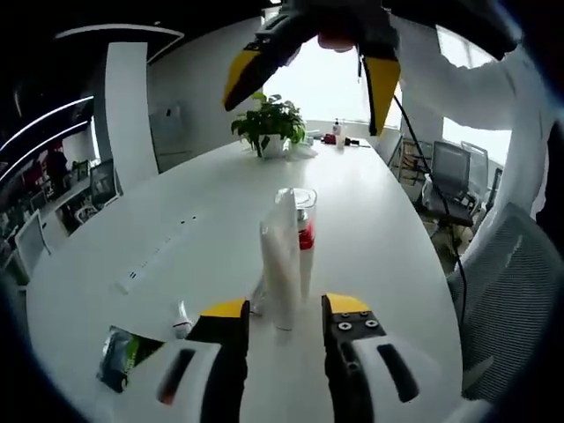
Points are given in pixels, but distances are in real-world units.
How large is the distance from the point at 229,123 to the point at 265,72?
8.634ft

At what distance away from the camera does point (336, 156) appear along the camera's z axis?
3.130ft

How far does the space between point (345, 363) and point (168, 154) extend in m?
3.621

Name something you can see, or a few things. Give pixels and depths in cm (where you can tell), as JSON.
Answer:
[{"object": "white power strip", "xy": [155, 259], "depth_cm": 31.4}, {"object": "green-and-black sachet", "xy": [120, 357]}, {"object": "small white-capped bottle", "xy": [182, 318], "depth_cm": 19.1}, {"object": "white tube", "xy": [281, 264], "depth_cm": 12.2}, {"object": "wide white counter", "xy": [176, 229], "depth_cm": 40.8}, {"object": "potted plant", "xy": [272, 128], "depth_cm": 82.2}]

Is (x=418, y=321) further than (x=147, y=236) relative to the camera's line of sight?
No

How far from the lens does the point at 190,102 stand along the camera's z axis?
89.62 inches

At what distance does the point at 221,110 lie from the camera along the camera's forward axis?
2292 millimetres

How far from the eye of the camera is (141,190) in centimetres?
66.5

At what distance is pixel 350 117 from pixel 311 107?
0.503 m

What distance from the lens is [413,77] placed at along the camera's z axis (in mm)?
1407

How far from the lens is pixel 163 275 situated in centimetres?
28.1

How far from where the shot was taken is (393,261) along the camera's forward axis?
0.300 metres

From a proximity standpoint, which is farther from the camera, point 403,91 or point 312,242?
point 403,91

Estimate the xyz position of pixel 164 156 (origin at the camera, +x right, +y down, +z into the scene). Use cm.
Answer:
(-223.0, -102.1, 279.0)

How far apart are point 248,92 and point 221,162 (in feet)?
2.740

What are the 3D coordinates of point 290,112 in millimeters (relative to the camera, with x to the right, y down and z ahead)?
(24, -506, 851)

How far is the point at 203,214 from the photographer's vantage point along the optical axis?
467 millimetres

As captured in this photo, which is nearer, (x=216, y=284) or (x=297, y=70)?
(x=216, y=284)
